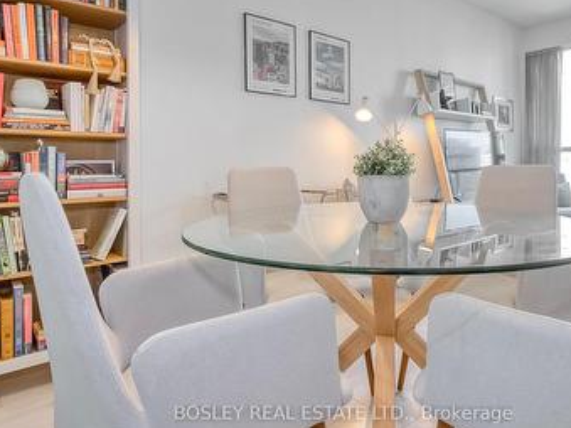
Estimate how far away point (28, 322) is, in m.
1.888
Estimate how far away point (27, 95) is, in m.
1.942
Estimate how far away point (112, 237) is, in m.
2.158
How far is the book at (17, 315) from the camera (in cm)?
186.2
